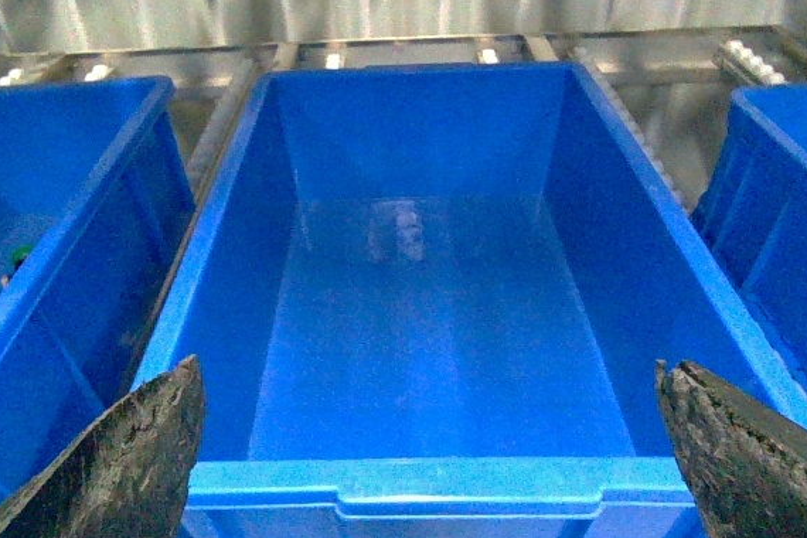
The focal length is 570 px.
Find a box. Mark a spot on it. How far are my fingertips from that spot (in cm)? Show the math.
Where the fingertips would meet: pixel (425, 381), depth ≈ 10.0 cm
Box: pixel (409, 482), depth ≈ 25.5 cm
Ahead = object depth - fingertip depth = 25.5 - 10.0 = 15.5 cm
Right of the fingertips ≈ 0.5 cm
Down from the fingertips ≈ 8.0 cm
Total distance = √(ahead² + right² + down²) = √(15.5² + 0.5² + 8.0²) = 17.4 cm
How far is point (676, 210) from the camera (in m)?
0.410
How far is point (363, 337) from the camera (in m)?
0.558
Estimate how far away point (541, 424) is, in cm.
47.2
